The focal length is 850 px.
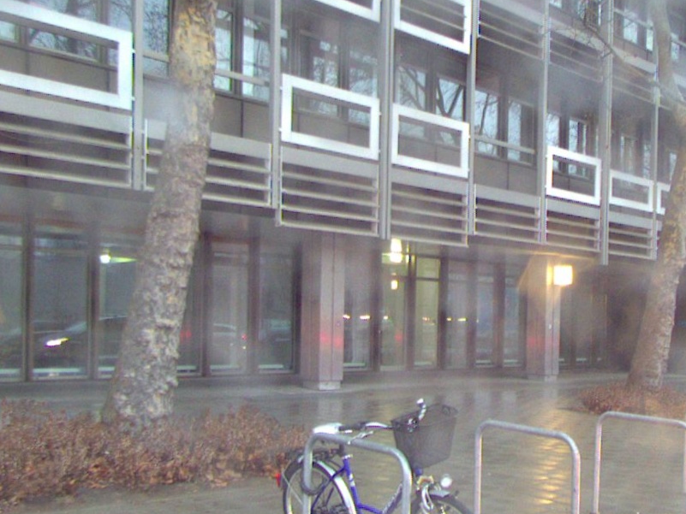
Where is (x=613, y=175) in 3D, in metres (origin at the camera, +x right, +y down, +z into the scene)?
(8.07, -2.32, 25.24)

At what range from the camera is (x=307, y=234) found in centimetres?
1736

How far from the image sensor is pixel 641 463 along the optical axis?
9220mm

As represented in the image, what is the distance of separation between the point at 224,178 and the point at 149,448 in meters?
6.97

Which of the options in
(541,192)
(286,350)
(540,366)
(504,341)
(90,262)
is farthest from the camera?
(504,341)

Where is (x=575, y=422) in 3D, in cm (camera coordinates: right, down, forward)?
(353, 242, 1260)

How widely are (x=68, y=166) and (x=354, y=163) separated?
4.97 meters

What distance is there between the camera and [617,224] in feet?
72.0

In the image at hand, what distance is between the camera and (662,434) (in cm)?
1169

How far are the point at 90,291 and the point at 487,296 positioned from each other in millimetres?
15252

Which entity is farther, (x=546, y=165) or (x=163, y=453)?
(x=546, y=165)

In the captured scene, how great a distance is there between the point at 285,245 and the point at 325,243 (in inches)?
177

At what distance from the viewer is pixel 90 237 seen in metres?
16.9

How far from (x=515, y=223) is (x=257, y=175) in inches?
242

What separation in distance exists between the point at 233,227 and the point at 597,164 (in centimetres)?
921

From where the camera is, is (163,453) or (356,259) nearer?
(163,453)

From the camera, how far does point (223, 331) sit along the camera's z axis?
19739 mm

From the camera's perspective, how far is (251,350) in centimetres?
1912

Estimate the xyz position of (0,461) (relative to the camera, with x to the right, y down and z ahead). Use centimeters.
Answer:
(-291, 168, 728)

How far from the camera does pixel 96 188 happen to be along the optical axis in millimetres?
13623

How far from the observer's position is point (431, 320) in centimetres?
2352

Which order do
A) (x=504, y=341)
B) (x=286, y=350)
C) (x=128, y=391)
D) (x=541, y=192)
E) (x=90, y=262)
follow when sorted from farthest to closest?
(x=504, y=341), (x=286, y=350), (x=541, y=192), (x=90, y=262), (x=128, y=391)

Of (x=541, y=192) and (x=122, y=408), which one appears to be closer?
(x=122, y=408)
